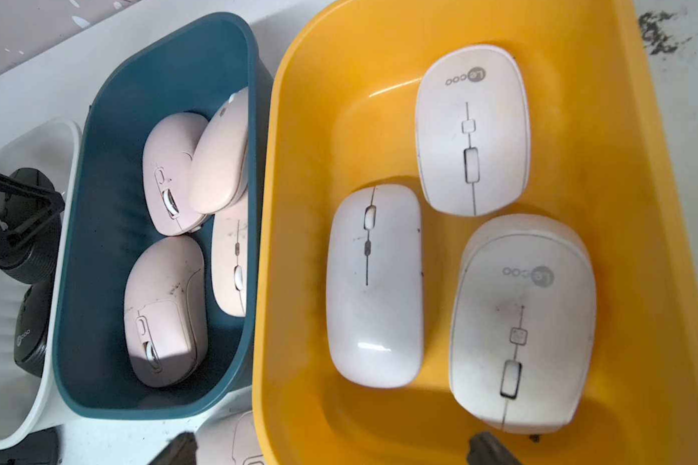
Which direction of camera yaw, left or right, would bring the yellow bin at pixel (636, 209) closer to the middle of the image?
right

Suppose the picture is shown in a mirror. Does the black mouse at pixel (31, 335) then appear on the left?
no

If the robot turns its camera a little to the right, does the black mouse at pixel (31, 335) move toward the middle of the view?
no

